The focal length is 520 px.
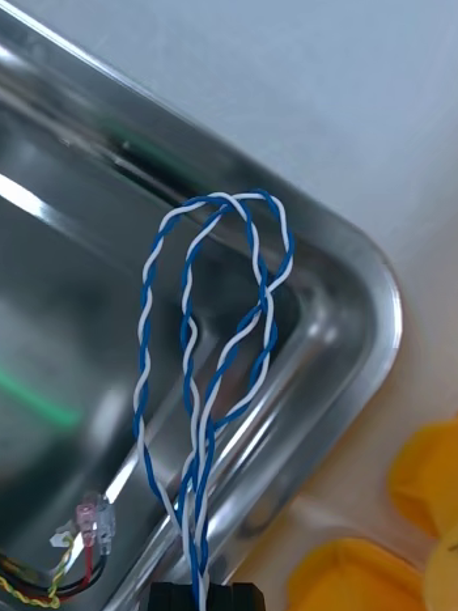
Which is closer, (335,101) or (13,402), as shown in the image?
(335,101)

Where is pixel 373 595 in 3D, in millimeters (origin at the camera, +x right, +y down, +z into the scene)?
(56, 113, 194)

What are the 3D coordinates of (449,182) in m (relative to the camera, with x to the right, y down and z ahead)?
(0.080, -0.044, 0.194)

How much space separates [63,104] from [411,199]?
128mm

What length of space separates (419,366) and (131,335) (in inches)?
4.52

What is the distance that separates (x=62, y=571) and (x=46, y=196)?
0.165m

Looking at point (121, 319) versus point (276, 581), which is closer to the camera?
point (121, 319)

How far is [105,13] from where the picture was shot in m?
0.185

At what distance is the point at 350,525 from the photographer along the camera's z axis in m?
0.219

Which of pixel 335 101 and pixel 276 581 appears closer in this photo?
pixel 335 101

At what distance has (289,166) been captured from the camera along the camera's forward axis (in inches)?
7.63

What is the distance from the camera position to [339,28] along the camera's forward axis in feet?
0.610

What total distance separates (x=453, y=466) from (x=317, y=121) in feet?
0.440

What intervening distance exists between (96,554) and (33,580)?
35 millimetres

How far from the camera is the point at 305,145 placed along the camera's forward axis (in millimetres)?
193

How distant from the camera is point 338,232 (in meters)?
0.167

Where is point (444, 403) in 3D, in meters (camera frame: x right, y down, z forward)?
(0.086, 0.040, 0.208)

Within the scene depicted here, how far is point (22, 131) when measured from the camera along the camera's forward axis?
0.628 feet

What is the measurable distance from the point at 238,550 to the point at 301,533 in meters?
0.042

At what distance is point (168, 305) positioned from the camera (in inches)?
7.98

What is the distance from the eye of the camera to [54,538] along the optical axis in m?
0.221
